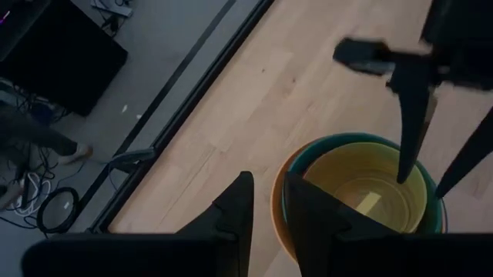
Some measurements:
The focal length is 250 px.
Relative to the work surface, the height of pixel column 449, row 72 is 216 mm.
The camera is 391 mm above the work surface.
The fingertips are 286 mm off the work surface.
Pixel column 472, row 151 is 201 mm above the work surface.
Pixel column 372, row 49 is 223 mm above the work surface.
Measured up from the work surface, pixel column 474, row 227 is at 0 mm.
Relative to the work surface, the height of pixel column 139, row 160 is 25 mm.
